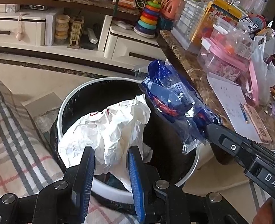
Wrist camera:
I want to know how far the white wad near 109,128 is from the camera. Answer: Around 4.9 inches.
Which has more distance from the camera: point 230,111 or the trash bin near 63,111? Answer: Point 230,111.
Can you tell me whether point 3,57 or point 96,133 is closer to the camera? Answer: Point 96,133.
